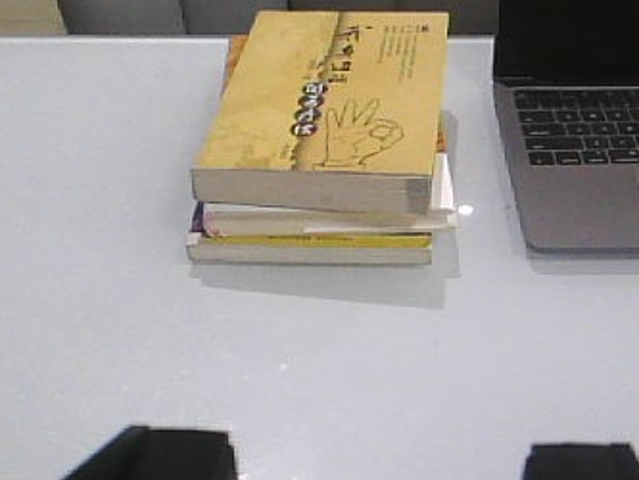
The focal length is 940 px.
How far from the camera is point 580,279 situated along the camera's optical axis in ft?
1.889

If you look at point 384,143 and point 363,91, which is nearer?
point 384,143

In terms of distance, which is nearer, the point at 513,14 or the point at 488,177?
the point at 488,177

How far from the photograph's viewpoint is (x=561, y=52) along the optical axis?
2.417ft

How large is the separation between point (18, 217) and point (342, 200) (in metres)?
0.224

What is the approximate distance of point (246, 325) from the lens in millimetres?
553

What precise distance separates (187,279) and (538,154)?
0.869 feet

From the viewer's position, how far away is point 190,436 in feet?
0.374

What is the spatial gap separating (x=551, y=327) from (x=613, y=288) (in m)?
0.054

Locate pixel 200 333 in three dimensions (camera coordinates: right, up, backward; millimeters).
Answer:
(-69, -54, -551)

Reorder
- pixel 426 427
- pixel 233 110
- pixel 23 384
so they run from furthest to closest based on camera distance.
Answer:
pixel 233 110 → pixel 23 384 → pixel 426 427

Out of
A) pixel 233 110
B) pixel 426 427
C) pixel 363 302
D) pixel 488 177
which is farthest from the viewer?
pixel 488 177

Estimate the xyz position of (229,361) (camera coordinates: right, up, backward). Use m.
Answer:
(-0.051, -0.069, -0.532)

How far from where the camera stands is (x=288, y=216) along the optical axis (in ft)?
1.912

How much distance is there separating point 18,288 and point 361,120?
0.234 m

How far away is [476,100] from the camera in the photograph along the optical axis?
0.745 m

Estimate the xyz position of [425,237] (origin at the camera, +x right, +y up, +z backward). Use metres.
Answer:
(0.066, 0.002, -0.585)

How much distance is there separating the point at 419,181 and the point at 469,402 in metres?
0.134

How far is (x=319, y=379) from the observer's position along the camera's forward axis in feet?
1.702

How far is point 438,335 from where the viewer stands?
21.34 inches

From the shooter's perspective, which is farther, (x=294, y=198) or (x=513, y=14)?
(x=513, y=14)

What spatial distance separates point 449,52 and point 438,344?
34.7cm

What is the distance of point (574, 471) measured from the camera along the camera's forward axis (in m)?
0.103
